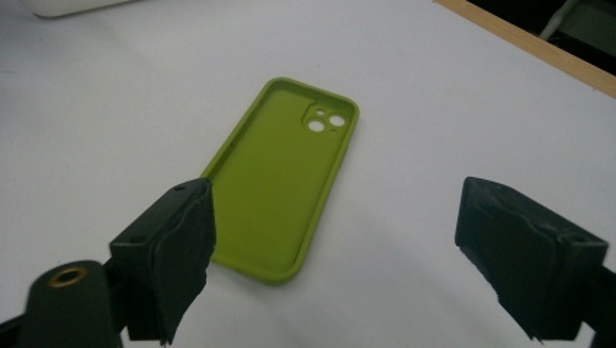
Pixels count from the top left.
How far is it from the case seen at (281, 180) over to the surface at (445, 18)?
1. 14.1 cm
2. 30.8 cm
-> 2. 30.8 cm
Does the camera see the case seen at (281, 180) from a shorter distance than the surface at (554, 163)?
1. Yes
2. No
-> 1. Yes
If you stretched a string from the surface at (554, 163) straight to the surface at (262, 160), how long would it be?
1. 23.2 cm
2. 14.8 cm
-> 1. 23.2 cm
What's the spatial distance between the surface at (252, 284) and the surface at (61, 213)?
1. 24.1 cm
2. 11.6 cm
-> 2. 11.6 cm
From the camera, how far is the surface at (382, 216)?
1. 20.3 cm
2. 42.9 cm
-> 1. 20.3 cm
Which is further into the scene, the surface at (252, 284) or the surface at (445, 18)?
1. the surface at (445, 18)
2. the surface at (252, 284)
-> 1. the surface at (445, 18)
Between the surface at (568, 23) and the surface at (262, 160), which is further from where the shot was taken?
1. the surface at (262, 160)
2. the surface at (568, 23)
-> 2. the surface at (568, 23)
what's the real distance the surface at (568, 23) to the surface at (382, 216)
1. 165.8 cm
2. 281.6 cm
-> 1. 165.8 cm
